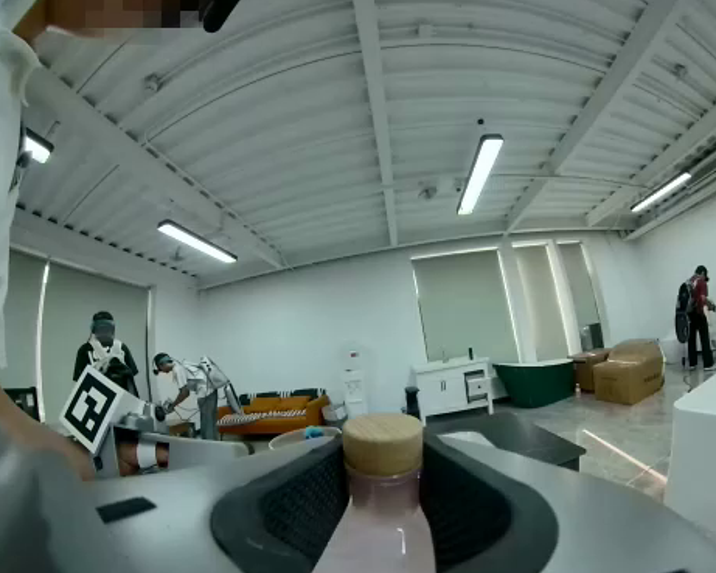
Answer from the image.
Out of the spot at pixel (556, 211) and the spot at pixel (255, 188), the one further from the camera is the spot at pixel (556, 211).
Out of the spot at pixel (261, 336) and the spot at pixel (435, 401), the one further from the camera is the spot at pixel (261, 336).
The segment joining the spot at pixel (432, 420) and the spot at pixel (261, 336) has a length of 314 centimeters.
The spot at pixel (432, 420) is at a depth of 286 centimeters.
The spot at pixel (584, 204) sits 282 centimeters from the camera.
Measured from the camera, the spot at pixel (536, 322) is 327 centimeters away.
